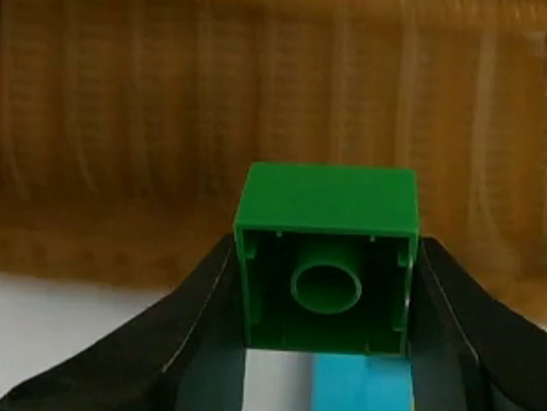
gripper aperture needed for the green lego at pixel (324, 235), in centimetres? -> 3.2 centimetres
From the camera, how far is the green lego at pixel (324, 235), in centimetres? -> 13.4 centimetres
